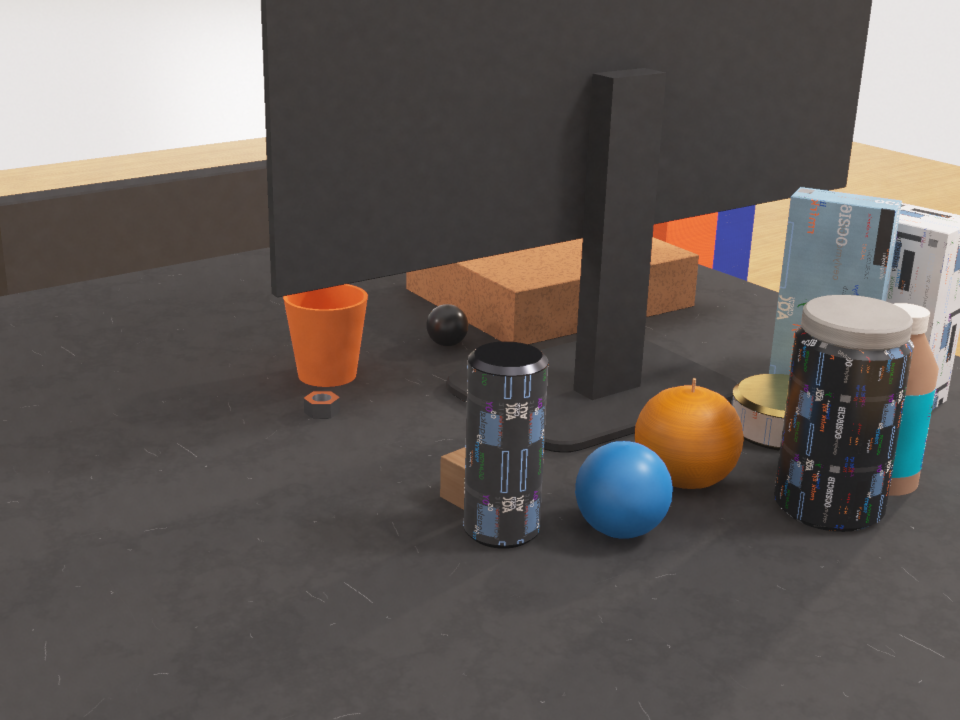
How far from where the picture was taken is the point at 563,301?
1217 millimetres

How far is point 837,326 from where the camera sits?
0.84m

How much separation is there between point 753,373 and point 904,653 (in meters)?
0.43

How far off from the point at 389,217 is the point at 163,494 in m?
0.26

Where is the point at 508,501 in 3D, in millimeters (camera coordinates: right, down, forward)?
(19, 94, 842)

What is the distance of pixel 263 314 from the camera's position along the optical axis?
4.157 feet

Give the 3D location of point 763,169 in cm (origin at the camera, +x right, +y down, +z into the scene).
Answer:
(25.6, -17.2, 114.1)

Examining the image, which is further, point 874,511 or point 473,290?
point 473,290

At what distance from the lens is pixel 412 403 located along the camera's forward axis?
1077 millimetres

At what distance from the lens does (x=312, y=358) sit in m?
1.09

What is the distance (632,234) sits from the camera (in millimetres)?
1033

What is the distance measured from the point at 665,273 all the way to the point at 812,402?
43.6 cm

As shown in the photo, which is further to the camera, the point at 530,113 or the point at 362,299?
the point at 362,299

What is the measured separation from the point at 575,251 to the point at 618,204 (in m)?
0.29

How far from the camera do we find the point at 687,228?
2.48 meters

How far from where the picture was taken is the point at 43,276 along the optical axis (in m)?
2.48

